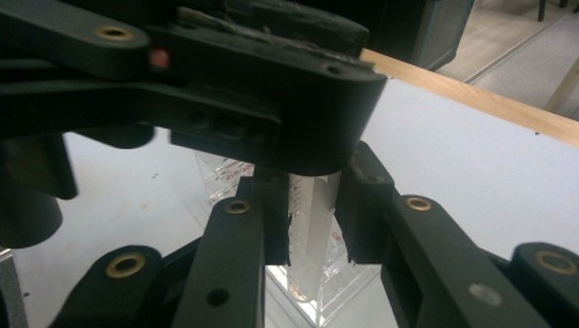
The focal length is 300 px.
Prompt: Guess how far the point at <545, 62> is from the lens. Spell it out.
Response: two hundred five centimetres

Prompt: Estimate the camera's range to the point at <548, 115>. Spell it out.
Response: forty-one centimetres

Prompt: How far do you reckon the point at <389, 66> is from the point at <393, 241>? Spell it out.
Response: fifty-two centimetres

Prompt: quick q: the point at <389, 66> under 83 centimetres from the cam? Answer yes or no.
Response: yes

Prompt: How far does the camera sit from the point at <430, 63>? Spell it out.
Response: one hundred seventy-two centimetres

Prompt: Check whether the distance from the camera to the point at <426, 138> exceeds 44 centimetres. Answer yes or no.
Response: no

